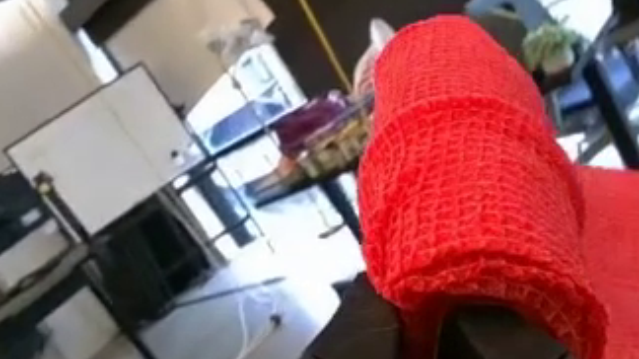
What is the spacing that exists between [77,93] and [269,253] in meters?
1.854

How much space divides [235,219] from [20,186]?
6.292 ft

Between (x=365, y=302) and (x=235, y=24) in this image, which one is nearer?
(x=365, y=302)

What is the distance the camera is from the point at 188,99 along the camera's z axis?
4.516 metres

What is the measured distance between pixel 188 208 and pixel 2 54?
5.421 feet

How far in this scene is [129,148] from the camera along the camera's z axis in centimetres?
451.6

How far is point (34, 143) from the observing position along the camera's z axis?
417.7cm

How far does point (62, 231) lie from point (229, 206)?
1546mm

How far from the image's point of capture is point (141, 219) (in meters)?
4.913

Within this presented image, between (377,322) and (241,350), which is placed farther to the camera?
(241,350)

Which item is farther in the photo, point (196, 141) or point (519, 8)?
point (196, 141)

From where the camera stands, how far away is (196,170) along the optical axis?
4.781 metres

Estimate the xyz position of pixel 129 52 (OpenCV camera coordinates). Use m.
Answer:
(-1.344, -0.899, 4.599)

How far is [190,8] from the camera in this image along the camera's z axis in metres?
4.174

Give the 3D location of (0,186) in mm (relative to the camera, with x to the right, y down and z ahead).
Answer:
(-1617, 38, 3302)

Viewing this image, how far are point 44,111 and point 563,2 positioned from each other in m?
3.507

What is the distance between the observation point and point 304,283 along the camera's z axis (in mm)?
4182

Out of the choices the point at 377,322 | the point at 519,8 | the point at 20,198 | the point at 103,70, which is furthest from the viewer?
the point at 103,70

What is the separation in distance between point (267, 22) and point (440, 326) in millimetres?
3990

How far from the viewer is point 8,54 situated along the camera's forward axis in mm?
4504

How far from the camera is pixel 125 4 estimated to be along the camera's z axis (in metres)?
4.424

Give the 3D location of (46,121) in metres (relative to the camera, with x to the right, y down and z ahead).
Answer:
(-1.810, -0.384, 4.316)

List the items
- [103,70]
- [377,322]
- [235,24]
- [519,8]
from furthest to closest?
[103,70], [235,24], [519,8], [377,322]
